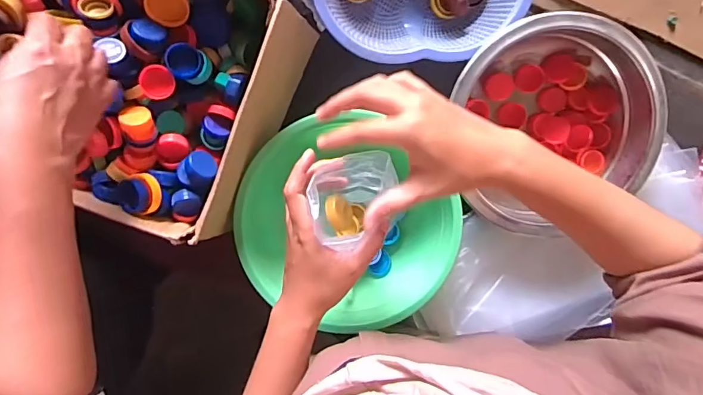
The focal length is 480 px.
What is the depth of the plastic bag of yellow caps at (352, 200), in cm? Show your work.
Edges: (352, 153), (352, 249)
True span ≈ 8.3 cm
Span in the image = 249 − 153 = 96 px
Distance from the camera = focal length × true span / span in the image = 480 × 8.3 / 96 = 41.5 cm
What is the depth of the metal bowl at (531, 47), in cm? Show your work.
Edges: (558, 11), (558, 235)
True span ≈ 24.7 cm
Span in the image = 235 − 11 = 224 px
Distance from the camera = focal length × true span / span in the image = 480 × 24.7 / 224 = 52.9 cm
